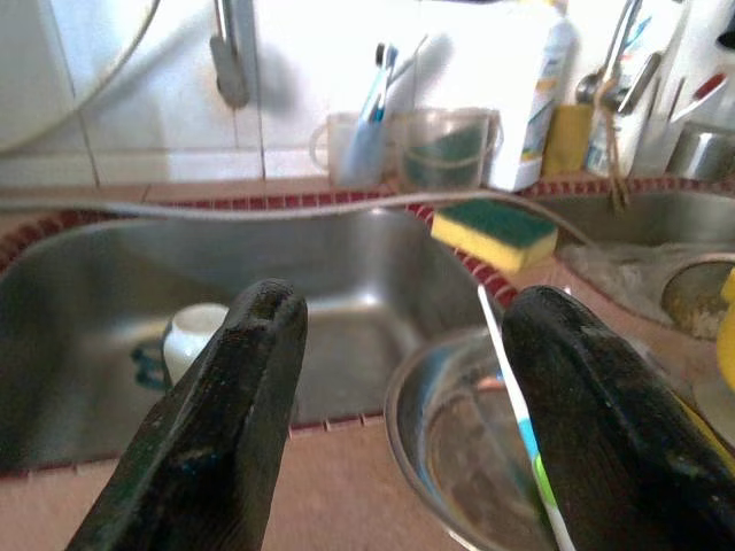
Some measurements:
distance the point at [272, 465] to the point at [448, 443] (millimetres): 159
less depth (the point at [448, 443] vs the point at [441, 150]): point at [448, 443]
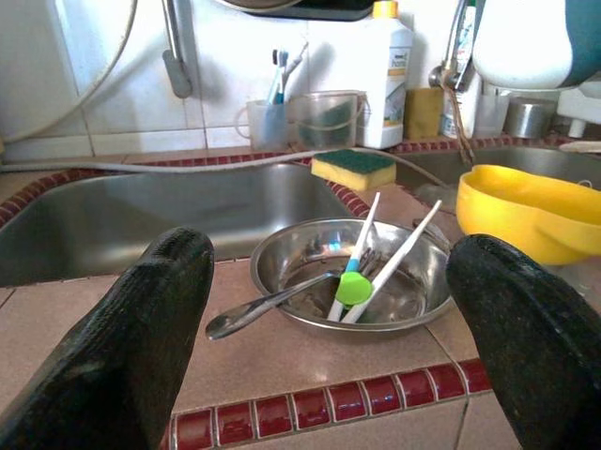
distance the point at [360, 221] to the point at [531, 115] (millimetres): 594
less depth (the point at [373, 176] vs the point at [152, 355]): point at [152, 355]
